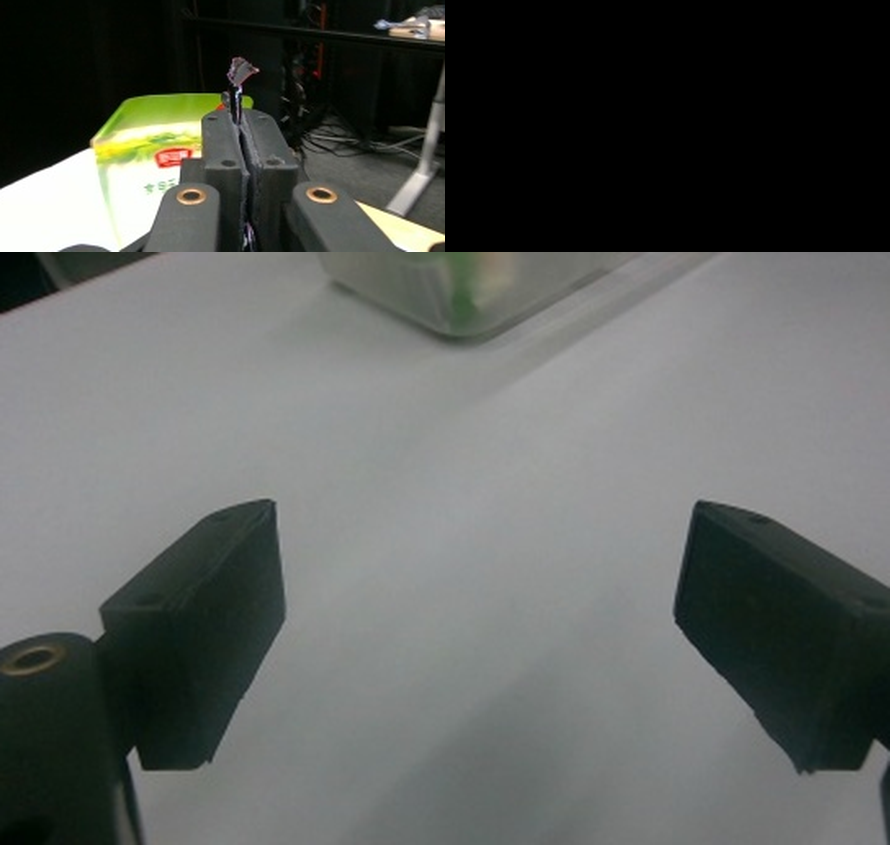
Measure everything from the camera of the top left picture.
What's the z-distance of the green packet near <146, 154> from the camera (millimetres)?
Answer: Maybe 341 mm.
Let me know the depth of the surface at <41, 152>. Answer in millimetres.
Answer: I'd say 1329 mm.
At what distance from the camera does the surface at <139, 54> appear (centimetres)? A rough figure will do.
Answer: 154 cm or so.
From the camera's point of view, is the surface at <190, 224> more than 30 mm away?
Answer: yes
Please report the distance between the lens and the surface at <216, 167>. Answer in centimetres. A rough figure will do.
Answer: Looks like 8 cm.
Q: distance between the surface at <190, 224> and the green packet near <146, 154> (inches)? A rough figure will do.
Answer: 11 in or so.
